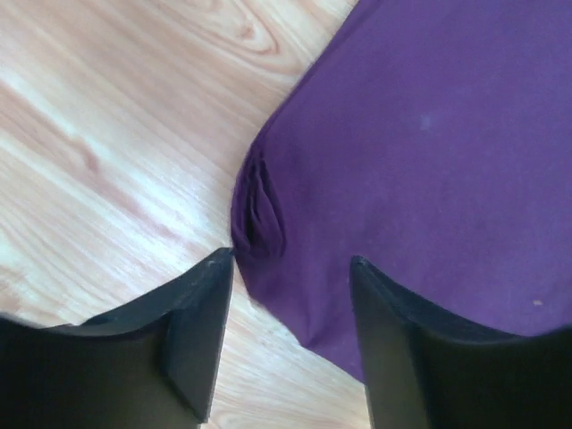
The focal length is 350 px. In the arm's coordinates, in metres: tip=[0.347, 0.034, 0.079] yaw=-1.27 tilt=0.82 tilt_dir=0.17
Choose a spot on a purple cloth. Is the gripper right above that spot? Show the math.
Purple cloth: at (416, 155)
Where the gripper would land: (277, 243)
Gap right in the image ≈ 0.086 m
Gap up in the image ≈ 0.054 m
Image right, in the arm's axes = (cos(yaw), sin(yaw)) = (cos(-1.27), sin(-1.27)) = (0.296, -0.955)
Image up, in the arm's axes = (-sin(yaw), cos(yaw)) = (0.955, 0.296)
Move = gap right · image right + gap up · image up = 0.086 · (0.296, -0.955) + 0.054 · (0.955, 0.296) = (0.077, -0.066) m
New position = tip + move = (0.347, 0.034) + (0.077, -0.066) = (0.424, -0.032) m
Distance to move = √(0.077² + (-0.066)²) = 0.101 m
Lined up (within 0.02 m)? 0.101 ≥ 0.02, so no
